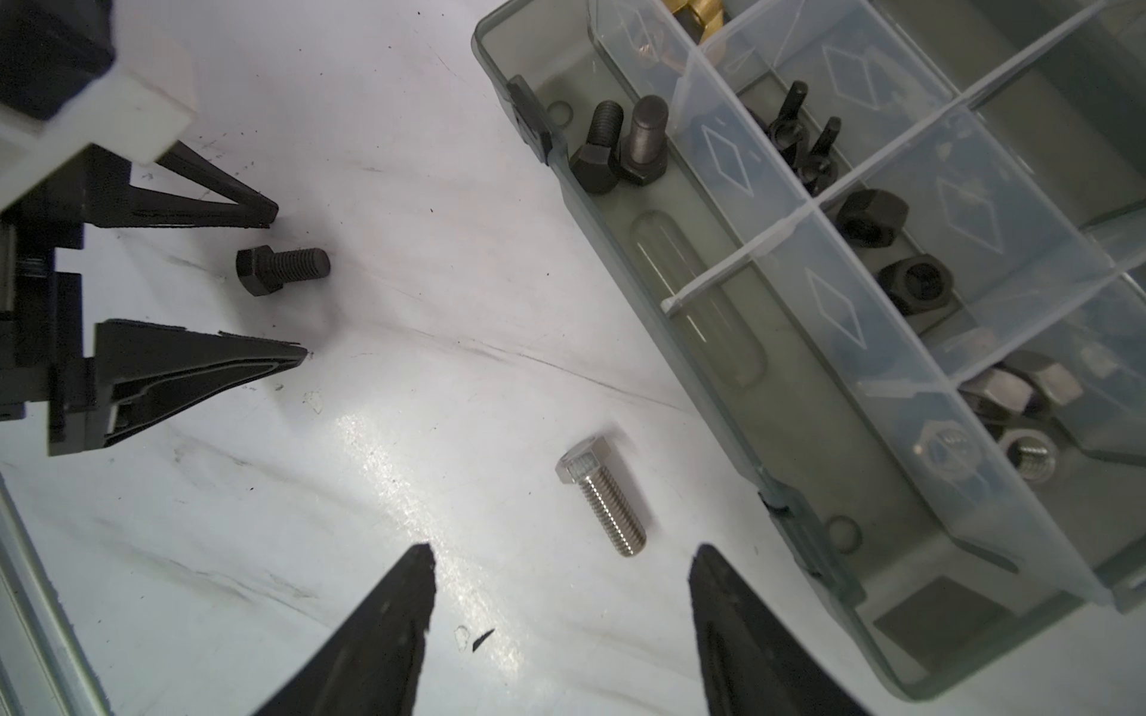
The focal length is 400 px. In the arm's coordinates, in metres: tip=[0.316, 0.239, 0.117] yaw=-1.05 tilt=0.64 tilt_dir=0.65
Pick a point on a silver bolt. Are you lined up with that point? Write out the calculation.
Silver bolt: at (604, 500)
Where the gripper would land if it went straight down: (583, 501)
Gap right in the image ~ 0.010 m
Gap up in the image ~ 0.001 m
Image right, in the arm's axes = (cos(yaw), sin(yaw)) = (cos(-1.05), sin(-1.05)) = (0.498, -0.867)
Image up, in the arm's axes = (-sin(yaw), cos(yaw)) = (0.867, 0.498)
Move = gap right * image right + gap up * image up = 0.010 * (0.498, -0.867) + 0.001 * (0.867, 0.498) = (0.006, -0.008) m
Goal = tip + move = (0.316, 0.239) + (0.006, -0.008) = (0.322, 0.231) m
Distance to move = sqrt(0.006**2 + (-0.008)**2) = 0.010 m
Lined up (within 0.02 m)? 0.010 < 0.02, so yes
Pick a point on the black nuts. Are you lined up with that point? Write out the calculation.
Black nuts: at (871, 218)
Where the gripper would land if it went straight down: (583, 501)
Gap right in the image ~ 0.129 m
Gap up in the image ~ 0.118 m
Image right, in the arm's axes = (cos(yaw), sin(yaw)) = (cos(-1.05), sin(-1.05)) = (0.498, -0.867)
Image up, in the arm's axes = (-sin(yaw), cos(yaw)) = (0.867, 0.498)
Move = gap right * image right + gap up * image up = 0.129 * (0.498, -0.867) + 0.118 * (0.867, 0.498) = (0.167, -0.053) m
Goal = tip + move = (0.316, 0.239) + (0.167, -0.053) = (0.483, 0.186) m
Distance to move = sqrt(0.167**2 + (-0.053)**2) = 0.175 m
Lined up (within 0.02 m)? 0.175 >= 0.02, so no
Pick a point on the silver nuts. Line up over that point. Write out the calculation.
Silver nuts: at (1022, 391)
Where the gripper would land if it went straight down: (583, 501)
Gap right in the image ~ 0.175 m
Gap up in the image ~ 0.046 m
Image right, in the arm's axes = (cos(yaw), sin(yaw)) = (cos(-1.05), sin(-1.05)) = (0.498, -0.867)
Image up, in the arm's axes = (-sin(yaw), cos(yaw)) = (0.867, 0.498)
Move = gap right * image right + gap up * image up = 0.175 * (0.498, -0.867) + 0.046 * (0.867, 0.498) = (0.127, -0.129) m
Goal = tip + move = (0.316, 0.239) + (0.127, -0.129) = (0.443, 0.110) m
Distance to move = sqrt(0.127**2 + (-0.129)**2) = 0.181 m
Lined up before moving (within 0.02 m)? 0.181 >= 0.02, so no
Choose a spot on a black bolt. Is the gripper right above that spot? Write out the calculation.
Black bolt: at (280, 268)
Where the gripper would land if it went straight down: (583, 501)
Gap right in the image ~ -0.161 m
Gap up in the image ~ 0.107 m
Image right, in the arm's axes = (cos(yaw), sin(yaw)) = (cos(-1.05), sin(-1.05)) = (0.498, -0.867)
Image up, in the arm's axes = (-sin(yaw), cos(yaw)) = (0.867, 0.498)
Move = gap right * image right + gap up * image up = -0.161 * (0.498, -0.867) + 0.107 * (0.867, 0.498) = (0.013, 0.193) m
Goal = tip + move = (0.316, 0.239) + (0.013, 0.193) = (0.329, 0.432) m
Distance to move = sqrt(0.013**2 + 0.193**2) = 0.193 m
Lined up (within 0.02 m)? 0.193 >= 0.02, so no
